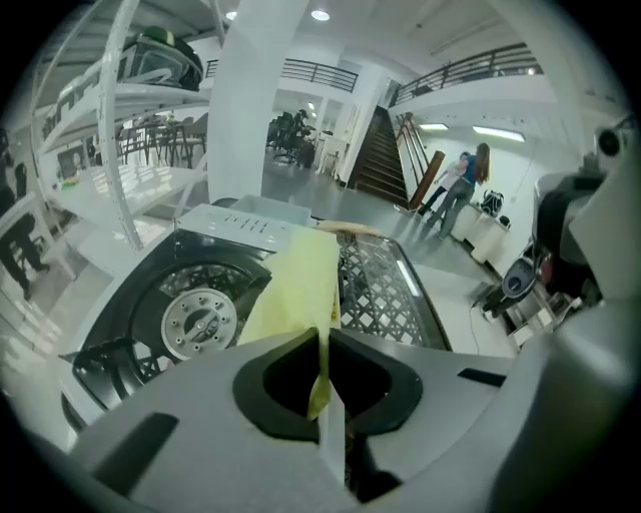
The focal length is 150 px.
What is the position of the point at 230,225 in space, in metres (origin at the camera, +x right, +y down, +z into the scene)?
(-0.132, -0.040, 0.204)

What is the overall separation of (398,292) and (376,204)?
2.378 m

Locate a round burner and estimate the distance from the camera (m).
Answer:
(197, 323), 0.105 m

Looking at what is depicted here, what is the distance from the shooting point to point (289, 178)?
93.52 inches

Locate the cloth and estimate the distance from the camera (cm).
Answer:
(298, 287), 11.5 cm

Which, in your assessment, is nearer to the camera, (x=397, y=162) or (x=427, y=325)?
(x=427, y=325)

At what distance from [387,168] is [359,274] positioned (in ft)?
10.717

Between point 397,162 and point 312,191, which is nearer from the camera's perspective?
point 312,191

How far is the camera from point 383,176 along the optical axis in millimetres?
2675

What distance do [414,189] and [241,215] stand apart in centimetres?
337.7

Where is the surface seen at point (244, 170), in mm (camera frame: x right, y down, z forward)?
(-376, -415, 662)

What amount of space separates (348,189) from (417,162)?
5.723 ft

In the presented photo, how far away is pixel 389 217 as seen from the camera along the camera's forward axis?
2159mm

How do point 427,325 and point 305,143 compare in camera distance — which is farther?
point 305,143

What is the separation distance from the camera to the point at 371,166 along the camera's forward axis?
263.3 cm

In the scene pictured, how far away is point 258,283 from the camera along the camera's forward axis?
5.82 inches

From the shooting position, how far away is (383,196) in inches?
104.13

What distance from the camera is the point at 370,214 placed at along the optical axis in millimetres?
2055

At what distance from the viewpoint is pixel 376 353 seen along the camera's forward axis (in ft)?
0.211
